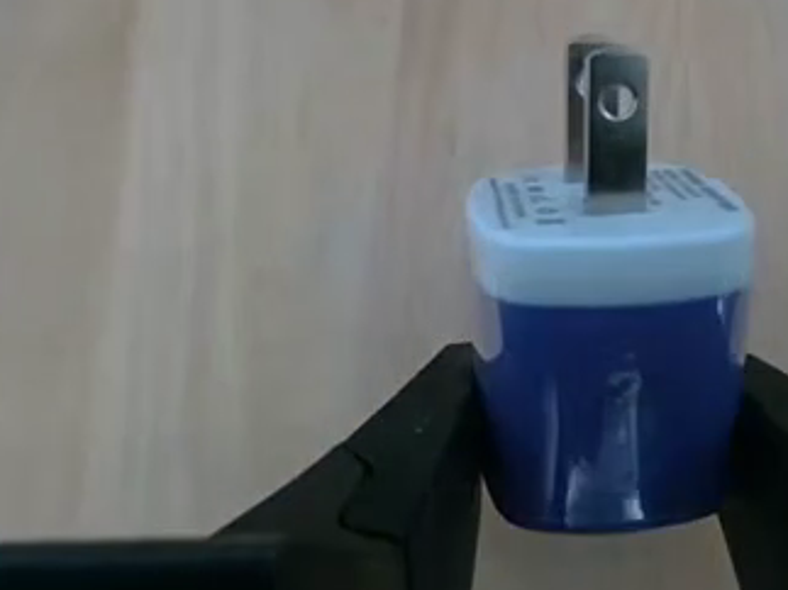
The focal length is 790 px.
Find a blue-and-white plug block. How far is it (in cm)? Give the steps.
Position in the image: (611, 237)
Edges: (609, 45), (609, 530)
Size in the image = 530 - 45 = 485 px
Physical size ~ 5.1 cm
Distance = focal length * physical size / size in the image = 790 * 5.1 / 485 = 8.3 cm
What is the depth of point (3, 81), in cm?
13.2
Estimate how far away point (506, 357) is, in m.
0.082
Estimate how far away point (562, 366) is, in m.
0.080
